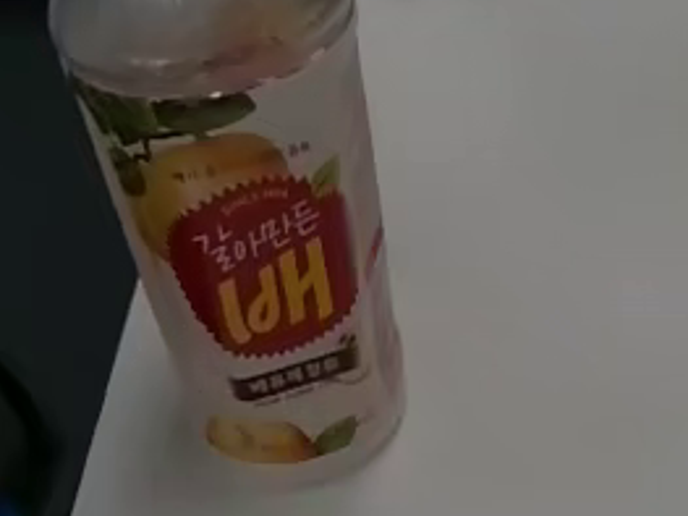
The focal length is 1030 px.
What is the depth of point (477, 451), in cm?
30.5
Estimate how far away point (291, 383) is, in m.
0.27
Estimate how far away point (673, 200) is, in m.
0.38
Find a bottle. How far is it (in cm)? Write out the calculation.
Location: (210, 43)
Edges: (79, 100), (357, 63)
Size in pixels = sqrt((357 - 79)^2 + (100 - 63)^2) = 280 px
Actual size ≈ 6.0 cm
Depth = focal length * actual size / size in pixels = 1030 * 6.0 / 280 = 22.1 cm
